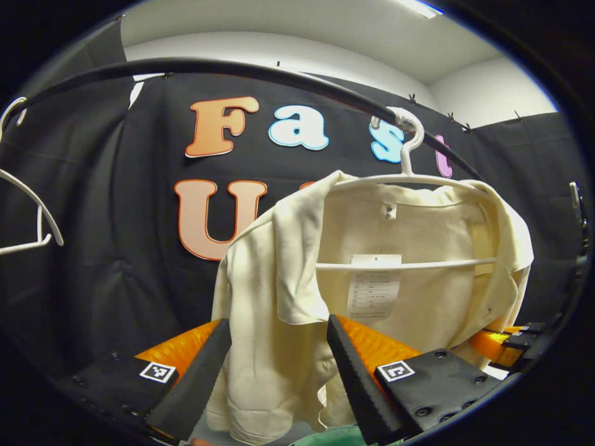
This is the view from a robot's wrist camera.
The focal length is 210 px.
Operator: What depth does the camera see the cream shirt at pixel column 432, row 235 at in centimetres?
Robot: It's about 18.4 cm away.
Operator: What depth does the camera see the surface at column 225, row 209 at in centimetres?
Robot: It's about 72.4 cm away.
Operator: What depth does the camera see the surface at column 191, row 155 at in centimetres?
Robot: It's about 69.8 cm away.
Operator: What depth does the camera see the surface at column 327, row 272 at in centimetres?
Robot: It's about 19.4 cm away.
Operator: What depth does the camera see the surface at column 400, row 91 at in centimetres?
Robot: It's about 98.2 cm away.
